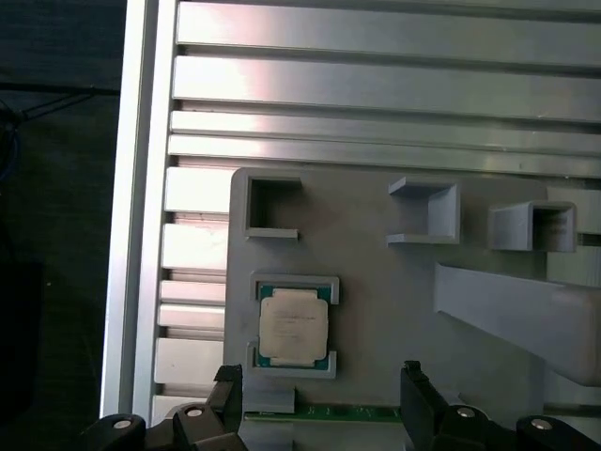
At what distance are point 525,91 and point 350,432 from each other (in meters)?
0.27

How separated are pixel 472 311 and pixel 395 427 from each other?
4.16 inches

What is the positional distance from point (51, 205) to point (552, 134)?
4.180 ft

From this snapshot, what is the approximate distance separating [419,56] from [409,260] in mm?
145

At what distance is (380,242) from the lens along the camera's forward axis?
253mm

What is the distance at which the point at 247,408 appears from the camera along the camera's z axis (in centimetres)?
22.9

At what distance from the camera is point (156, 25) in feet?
0.87

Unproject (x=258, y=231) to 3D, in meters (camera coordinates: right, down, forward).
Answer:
(-0.023, 0.001, 0.215)

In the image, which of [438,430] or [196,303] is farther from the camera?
[196,303]

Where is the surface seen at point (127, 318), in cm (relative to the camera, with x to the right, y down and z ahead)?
(-12.0, 6.3, 26.0)

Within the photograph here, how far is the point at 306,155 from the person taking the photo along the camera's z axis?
0.26 meters

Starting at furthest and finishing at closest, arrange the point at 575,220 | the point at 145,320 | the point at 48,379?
the point at 48,379, the point at 145,320, the point at 575,220

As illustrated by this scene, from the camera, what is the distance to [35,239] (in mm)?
1120

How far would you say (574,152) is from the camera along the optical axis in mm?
262

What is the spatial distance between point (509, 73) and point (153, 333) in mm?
312

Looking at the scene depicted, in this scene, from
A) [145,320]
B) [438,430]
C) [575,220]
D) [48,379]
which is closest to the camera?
[438,430]

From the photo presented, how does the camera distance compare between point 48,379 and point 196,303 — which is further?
point 48,379

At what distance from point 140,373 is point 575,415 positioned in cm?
30.5

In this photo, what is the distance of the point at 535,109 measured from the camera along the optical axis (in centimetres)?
26.2

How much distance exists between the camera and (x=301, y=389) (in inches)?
9.83

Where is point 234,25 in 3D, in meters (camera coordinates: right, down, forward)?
(-0.046, -0.145, 0.265)

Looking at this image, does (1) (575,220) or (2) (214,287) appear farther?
(2) (214,287)

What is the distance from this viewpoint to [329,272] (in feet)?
0.83
